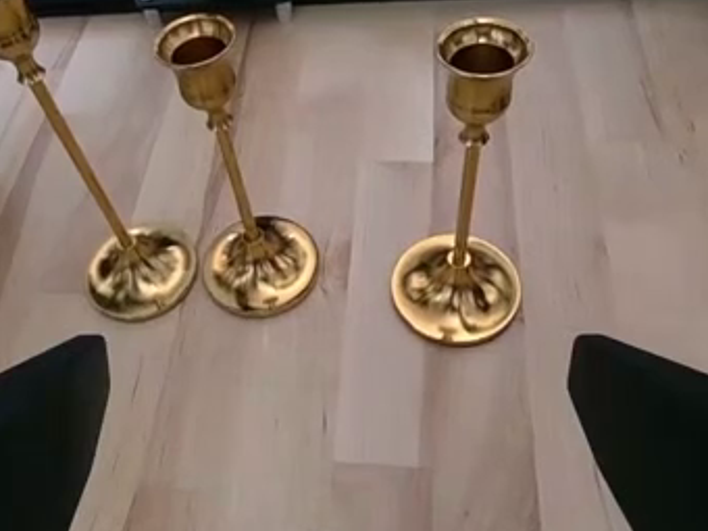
I'd like to know how much farther point (209, 153) is than point (521, 380) from where the camera is.

Roughly 10.0 cm

I'd like to know how much farther point (398, 153) is than point (357, 494) from where the camera is.

Roughly 11.8 cm

How far from the camera would you say point (390, 392) is?

Roughly 33.9 cm

From this vantage point, how far off is point (263, 527)?

Roughly 30.4 cm

Need depth of point (207, 436) from the camera.

Roughly 33.0 cm

Estimate how far point (390, 392) lies from point (521, 380) in the physical scene.

Roughly 6.4 cm

